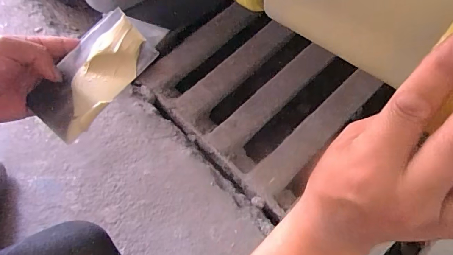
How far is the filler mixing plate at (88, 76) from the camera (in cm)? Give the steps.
Edges: (152, 24), (49, 128)
Physical span ≈ 14.8 cm
Span in the image = √((152 - 49)² + (128 - 24)²) = 146 px
Focal length ≈ 330 px
Distance = focal length × physical span / span in the image = 330 × 14.8 / 146 = 33.5 cm
